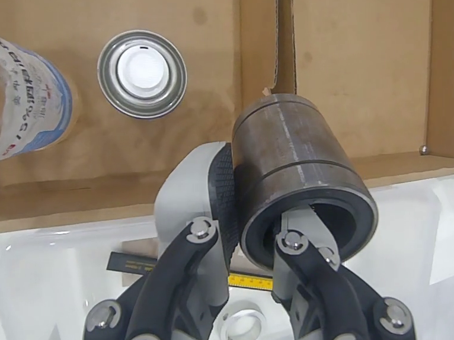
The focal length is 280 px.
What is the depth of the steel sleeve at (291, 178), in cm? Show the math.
Actual span ≈ 5.0 cm
Endpoints: (235, 186), (356, 170)
Span in the image = sqrt((356 - 235)^2 + (186 - 170)^2) = 122 px
Distance from the camera = focal length * actual span / span in the image = 280 * 5.0 / 122 = 11.5 cm
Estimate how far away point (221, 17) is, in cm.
23.8
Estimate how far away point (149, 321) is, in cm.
6.9
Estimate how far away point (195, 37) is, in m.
0.234
